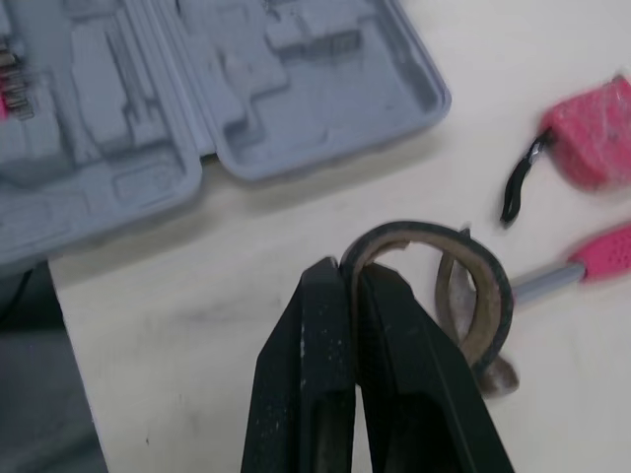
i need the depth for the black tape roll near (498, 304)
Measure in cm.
8.8
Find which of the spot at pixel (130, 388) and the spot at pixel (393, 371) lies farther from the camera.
spot at pixel (130, 388)
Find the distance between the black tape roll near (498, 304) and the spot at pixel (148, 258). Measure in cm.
15.4
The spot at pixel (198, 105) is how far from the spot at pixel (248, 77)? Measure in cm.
3.4
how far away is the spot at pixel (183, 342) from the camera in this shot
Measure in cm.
17.4
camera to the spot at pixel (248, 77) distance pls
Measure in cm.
19.8
